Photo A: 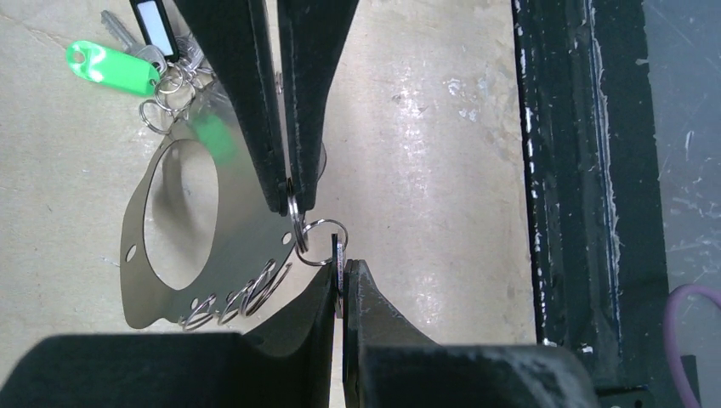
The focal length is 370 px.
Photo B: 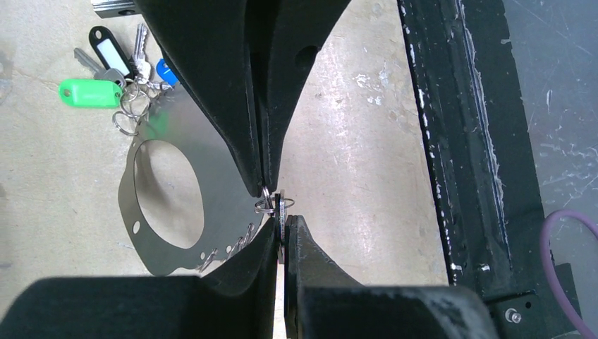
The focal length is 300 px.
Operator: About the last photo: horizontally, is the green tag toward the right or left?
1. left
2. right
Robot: 1. left
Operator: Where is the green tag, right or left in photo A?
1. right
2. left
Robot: 2. left
